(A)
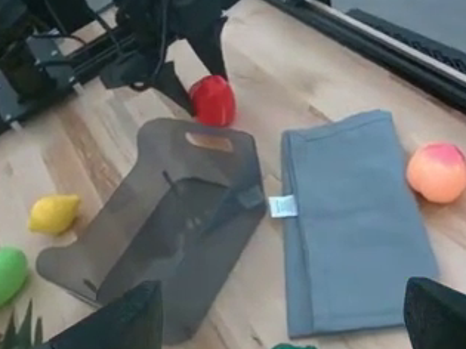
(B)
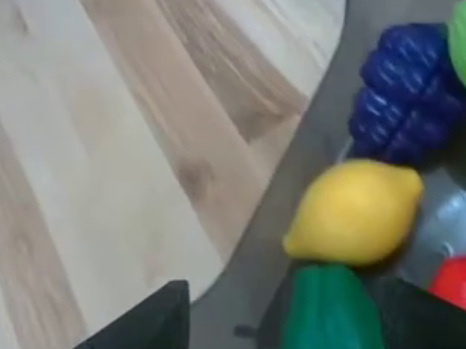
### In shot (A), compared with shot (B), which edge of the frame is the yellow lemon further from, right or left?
right

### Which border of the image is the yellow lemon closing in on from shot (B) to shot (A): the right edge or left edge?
left edge

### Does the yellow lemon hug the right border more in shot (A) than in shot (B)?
no

